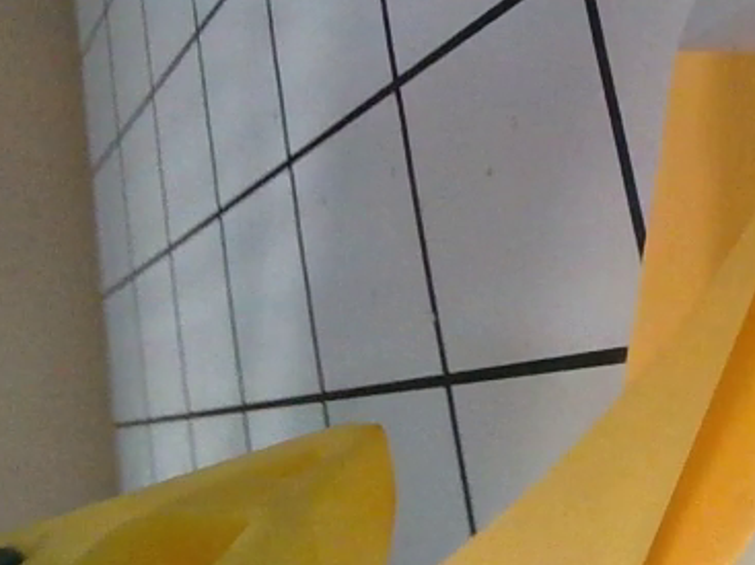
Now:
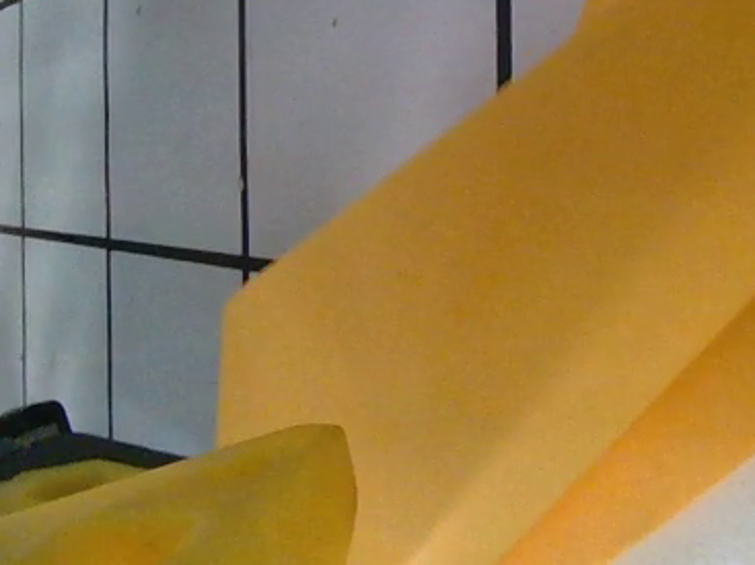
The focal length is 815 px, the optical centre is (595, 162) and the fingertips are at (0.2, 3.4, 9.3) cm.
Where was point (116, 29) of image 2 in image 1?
[307, 220]
